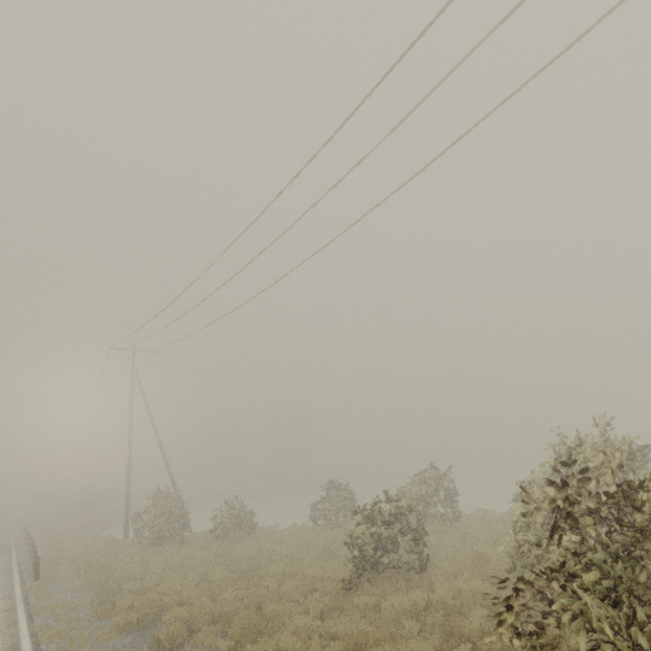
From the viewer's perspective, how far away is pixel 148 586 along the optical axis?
13.9 m

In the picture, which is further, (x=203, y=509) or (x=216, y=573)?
(x=203, y=509)

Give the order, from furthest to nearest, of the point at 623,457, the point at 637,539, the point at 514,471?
the point at 514,471 > the point at 623,457 > the point at 637,539

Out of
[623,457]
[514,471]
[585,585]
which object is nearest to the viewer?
[585,585]

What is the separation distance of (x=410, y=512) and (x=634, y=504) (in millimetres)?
7240

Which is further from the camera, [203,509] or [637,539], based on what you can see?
[203,509]

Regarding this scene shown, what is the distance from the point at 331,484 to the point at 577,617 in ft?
59.6

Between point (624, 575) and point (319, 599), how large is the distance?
324 inches

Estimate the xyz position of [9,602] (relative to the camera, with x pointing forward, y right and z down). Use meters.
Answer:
(14.42, -10.15, 9.16)

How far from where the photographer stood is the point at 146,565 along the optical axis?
1702 cm

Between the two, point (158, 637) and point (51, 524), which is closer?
point (158, 637)

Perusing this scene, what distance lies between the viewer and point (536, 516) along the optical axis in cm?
514

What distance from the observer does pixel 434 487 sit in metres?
18.4

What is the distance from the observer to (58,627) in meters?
11.5

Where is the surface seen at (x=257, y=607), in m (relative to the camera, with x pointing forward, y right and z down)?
(10.31, -1.62, 6.94)

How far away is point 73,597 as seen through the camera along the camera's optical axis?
48.0ft

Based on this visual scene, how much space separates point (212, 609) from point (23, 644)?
13.5ft

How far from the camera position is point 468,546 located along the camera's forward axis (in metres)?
13.0

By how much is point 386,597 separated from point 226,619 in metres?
3.85

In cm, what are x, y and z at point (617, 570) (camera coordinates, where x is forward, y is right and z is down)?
(394, 283, 242)

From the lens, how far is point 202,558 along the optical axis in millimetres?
17780
